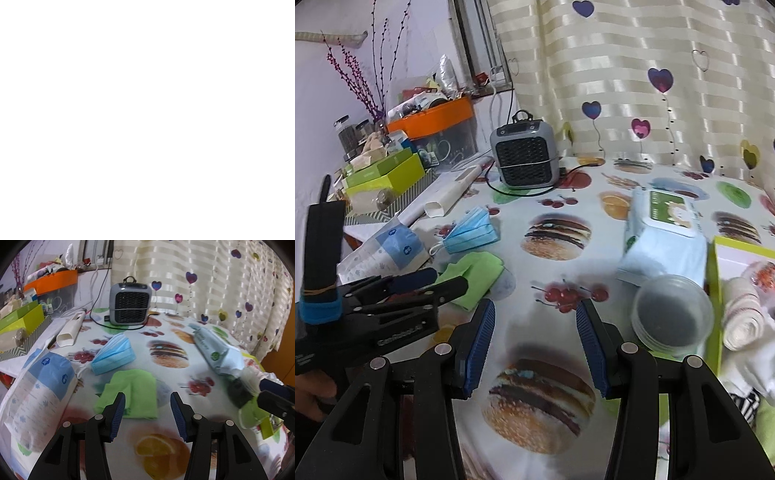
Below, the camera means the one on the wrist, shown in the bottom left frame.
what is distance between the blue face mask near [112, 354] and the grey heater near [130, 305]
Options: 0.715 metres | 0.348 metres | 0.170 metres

0.170 metres

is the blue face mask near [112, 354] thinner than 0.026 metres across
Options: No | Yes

No

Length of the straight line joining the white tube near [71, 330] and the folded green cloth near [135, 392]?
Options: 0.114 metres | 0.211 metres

0.211 metres

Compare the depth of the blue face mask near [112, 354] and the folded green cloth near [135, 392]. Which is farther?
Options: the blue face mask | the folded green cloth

the blue face mask

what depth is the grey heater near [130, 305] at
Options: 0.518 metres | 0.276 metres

0.276 metres

